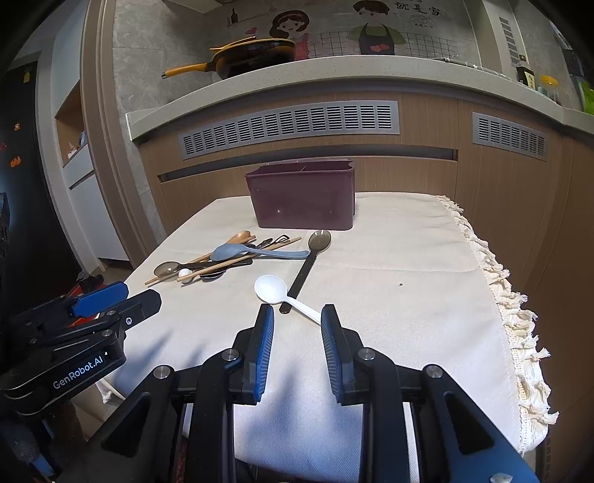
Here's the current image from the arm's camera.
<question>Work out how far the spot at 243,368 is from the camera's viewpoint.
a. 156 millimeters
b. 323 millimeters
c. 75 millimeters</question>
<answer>c</answer>
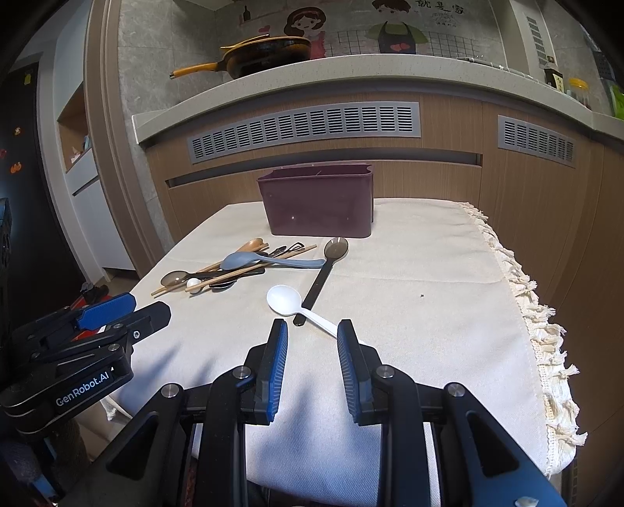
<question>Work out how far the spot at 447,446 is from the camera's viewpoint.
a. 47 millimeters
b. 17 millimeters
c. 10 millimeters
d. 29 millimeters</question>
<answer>a</answer>
